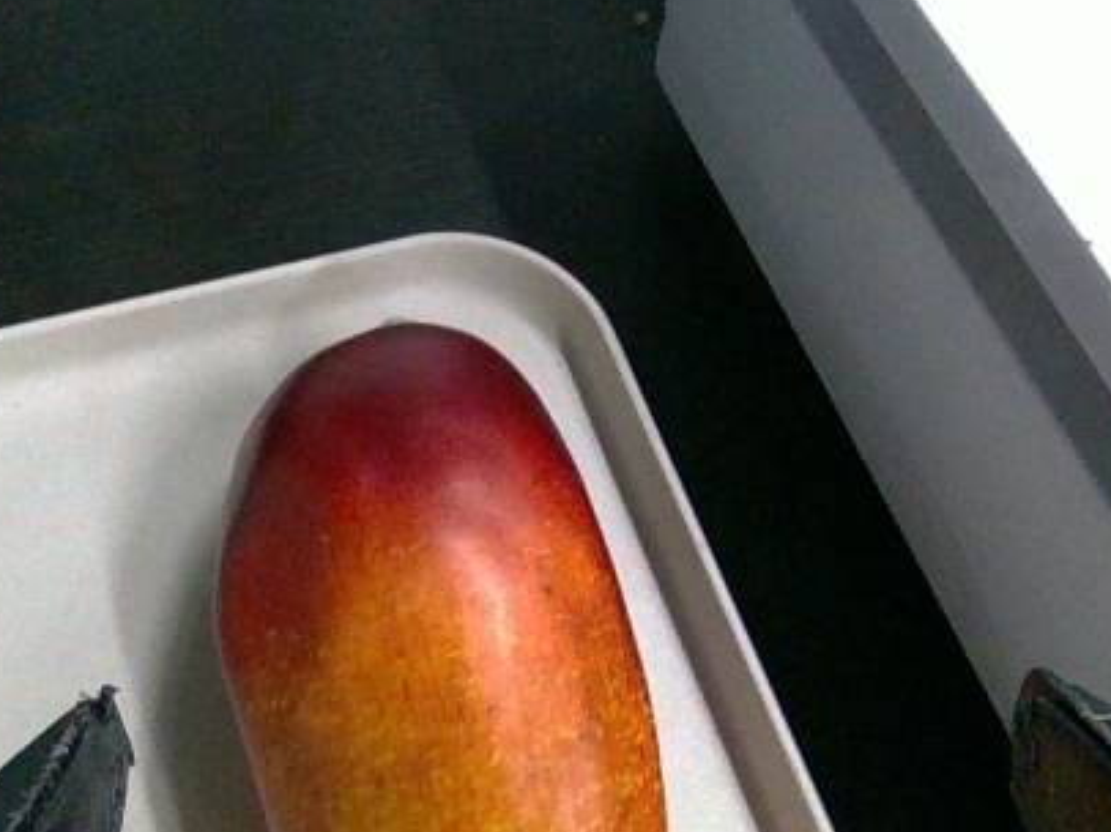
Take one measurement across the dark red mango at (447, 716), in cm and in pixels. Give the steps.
True size ≈ 5.5 cm
Opposite edges: (252, 768), (641, 666)
Size in the image = √((641 - 252)² + (768 - 666)²) = 402 px
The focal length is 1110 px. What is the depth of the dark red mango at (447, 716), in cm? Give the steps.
Depth = focal length · true size / size in the image = 1110 · 5.5 / 402 = 15.2 cm
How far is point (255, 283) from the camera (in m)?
0.226
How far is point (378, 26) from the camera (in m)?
0.278
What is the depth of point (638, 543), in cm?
20.7
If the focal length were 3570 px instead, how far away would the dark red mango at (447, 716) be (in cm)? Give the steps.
Depth = focal length · true size / size in the image = 3570 · 5.5 / 402 = 48.8 cm
